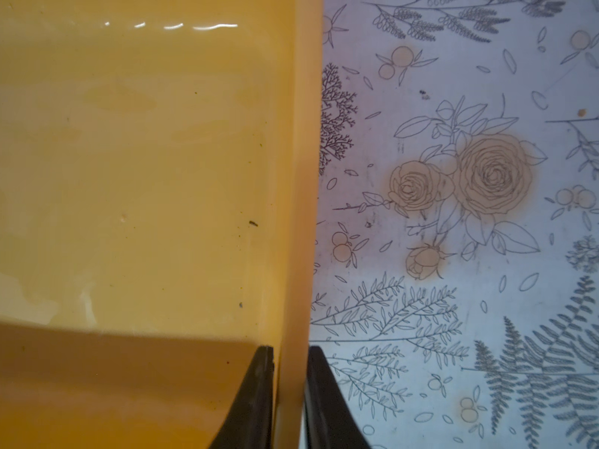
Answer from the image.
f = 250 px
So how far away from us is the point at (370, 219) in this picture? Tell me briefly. In camera coordinates, the point at (370, 219) has a depth of 14.6 cm.
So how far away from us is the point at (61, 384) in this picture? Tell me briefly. In camera coordinates, the point at (61, 384) has a depth of 14.9 cm.
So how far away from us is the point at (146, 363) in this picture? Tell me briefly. In camera coordinates, the point at (146, 363) has a depth of 14.8 cm.
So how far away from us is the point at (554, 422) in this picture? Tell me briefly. In camera coordinates, the point at (554, 422) has a depth of 14.9 cm.
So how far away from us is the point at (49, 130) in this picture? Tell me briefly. In camera coordinates, the point at (49, 130) has a depth of 14.0 cm.
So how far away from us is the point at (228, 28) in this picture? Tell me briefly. In camera coordinates, the point at (228, 28) has a depth of 13.3 cm.
